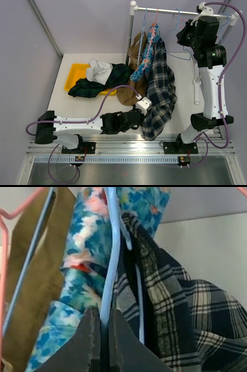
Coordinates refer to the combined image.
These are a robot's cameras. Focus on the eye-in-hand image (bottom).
Point <168, 247> sits 70 centimetres from the camera.
The vector from point <176, 195> to point <59, 364> has a length of 59 centimetres.
Point <218, 196> is at a depth of 64 centimetres.
Between point <215, 241> and point <124, 368>, the nearer to the camera turns out to be point <124, 368>.
